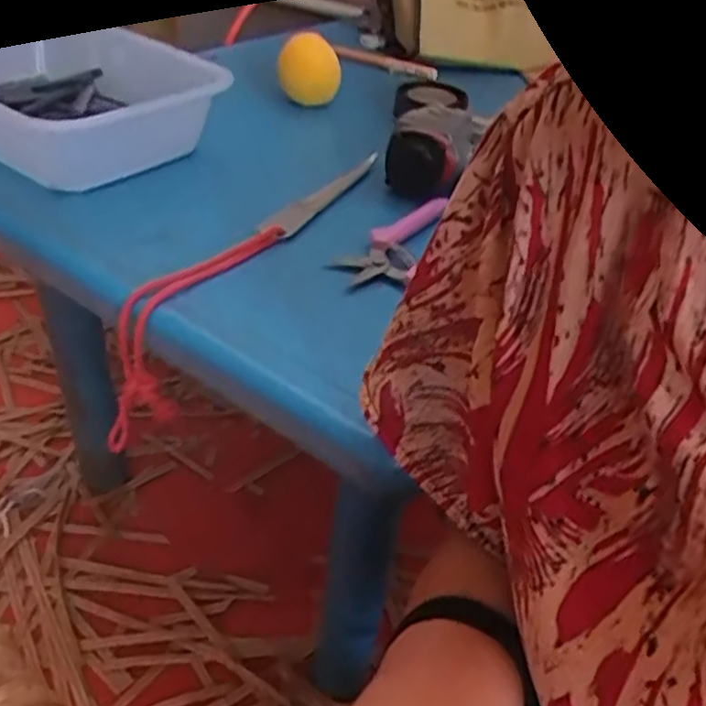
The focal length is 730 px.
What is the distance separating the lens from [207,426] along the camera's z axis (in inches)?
46.11

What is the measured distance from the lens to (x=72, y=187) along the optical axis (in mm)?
640

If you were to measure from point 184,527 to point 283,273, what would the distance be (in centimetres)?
57.3

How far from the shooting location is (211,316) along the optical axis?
0.498m

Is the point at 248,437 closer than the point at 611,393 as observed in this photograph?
No

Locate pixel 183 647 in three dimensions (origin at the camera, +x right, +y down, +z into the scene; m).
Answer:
(-0.193, 0.336, 0.833)

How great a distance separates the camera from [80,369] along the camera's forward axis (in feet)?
2.663

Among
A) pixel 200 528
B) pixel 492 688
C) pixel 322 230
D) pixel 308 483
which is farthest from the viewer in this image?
pixel 308 483

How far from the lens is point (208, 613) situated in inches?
34.46

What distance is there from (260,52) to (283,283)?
414mm

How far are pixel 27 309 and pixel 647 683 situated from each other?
1598mm

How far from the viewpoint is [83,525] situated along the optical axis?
97.1 centimetres

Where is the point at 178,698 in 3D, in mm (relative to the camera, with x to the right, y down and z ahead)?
(-188, 371, 786)

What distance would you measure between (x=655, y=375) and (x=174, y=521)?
2.908 ft

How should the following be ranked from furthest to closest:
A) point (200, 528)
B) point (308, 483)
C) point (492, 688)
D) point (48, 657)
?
point (308, 483) → point (200, 528) → point (48, 657) → point (492, 688)

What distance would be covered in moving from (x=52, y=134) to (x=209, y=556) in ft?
2.027

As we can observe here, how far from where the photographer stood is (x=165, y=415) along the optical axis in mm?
528

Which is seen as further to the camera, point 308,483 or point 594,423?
point 308,483

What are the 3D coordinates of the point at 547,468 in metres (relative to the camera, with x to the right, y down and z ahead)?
(0.067, 0.040, 0.253)

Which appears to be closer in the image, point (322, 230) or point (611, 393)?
point (611, 393)

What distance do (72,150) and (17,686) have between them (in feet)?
1.895

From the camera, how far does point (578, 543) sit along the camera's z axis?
25.2 centimetres

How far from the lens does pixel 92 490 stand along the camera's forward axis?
1012 mm
